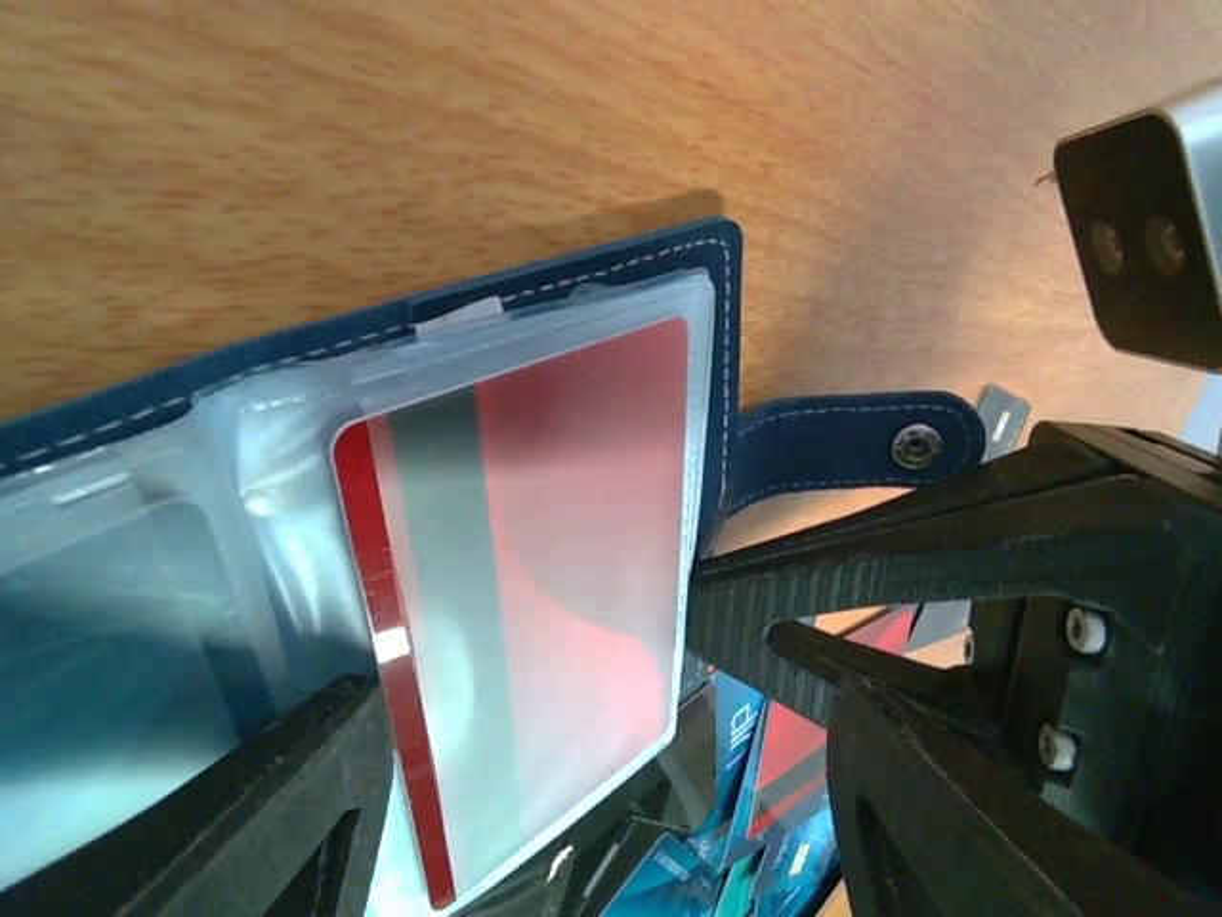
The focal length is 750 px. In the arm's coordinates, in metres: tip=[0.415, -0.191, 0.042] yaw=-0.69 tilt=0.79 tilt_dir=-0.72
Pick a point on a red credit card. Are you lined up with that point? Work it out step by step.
Red credit card: pixel (516, 501)
Where the gripper would land, going straight down: (522, 649)
Error right in the picture ≈ 0.000 m
Error up in the picture ≈ 0.025 m
Picture right, in the arm's axes = (cos(yaw), sin(yaw)) = (cos(-0.69), sin(-0.69)) = (0.771, -0.637)
Picture up, in the arm's axes = (-sin(yaw), cos(yaw)) = (0.637, 0.771)
Move = error right × picture right + error up × picture up = 0.000 × (0.771, -0.637) + 0.025 × (0.637, 0.771) = (0.016, 0.019) m
Target = tip + move = (0.415, -0.191) + (0.016, 0.019) = (0.431, -0.172) m
Distance to move = √(0.016² + 0.019²) = 0.025 m
Lined up (within 0.02 m)? 0.025 ≥ 0.02, so no
